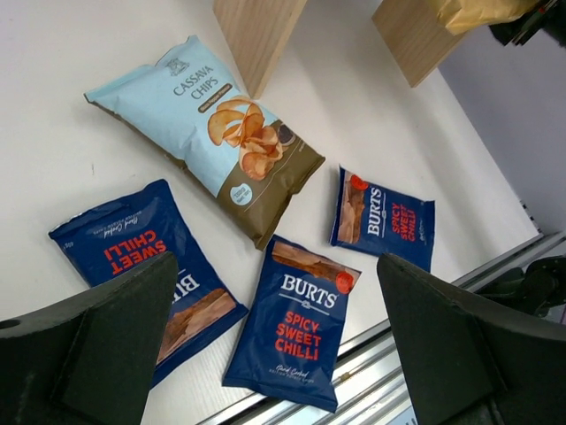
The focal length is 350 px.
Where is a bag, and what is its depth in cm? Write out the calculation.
Location: (286, 353)
Edge pixels: (279, 397), (313, 253)
Size in pixels = √((313 − 279)² + (397 − 253)²) = 148 px
Physical size ≈ 17.7 cm
Distance = focal length × physical size ÷ size in pixels = 350 × 17.7 ÷ 148 = 41.9 cm
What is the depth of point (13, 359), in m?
0.058
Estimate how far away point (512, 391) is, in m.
0.065
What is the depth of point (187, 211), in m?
0.444
